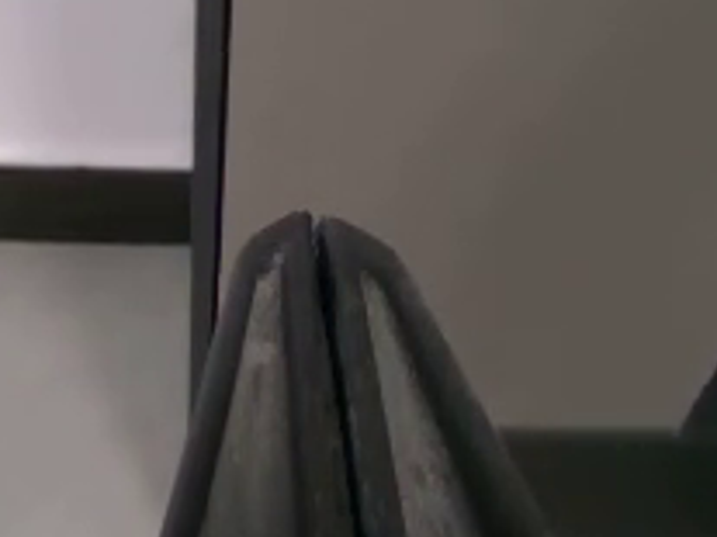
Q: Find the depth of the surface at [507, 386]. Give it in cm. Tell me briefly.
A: It's about 43.6 cm away.
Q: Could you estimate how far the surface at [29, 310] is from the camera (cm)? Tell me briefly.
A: I'd say 60.6 cm.
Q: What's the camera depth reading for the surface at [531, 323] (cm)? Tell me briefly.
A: About 40.8 cm from the camera.
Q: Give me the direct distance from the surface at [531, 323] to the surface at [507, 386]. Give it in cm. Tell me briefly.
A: Straight line: 3.8 cm.
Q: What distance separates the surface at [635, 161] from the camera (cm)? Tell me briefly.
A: Looks like 35.6 cm.
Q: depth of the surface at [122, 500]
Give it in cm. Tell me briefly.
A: Looks like 53.8 cm.
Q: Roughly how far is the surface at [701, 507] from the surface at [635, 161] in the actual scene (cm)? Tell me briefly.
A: About 27.9 cm apart.
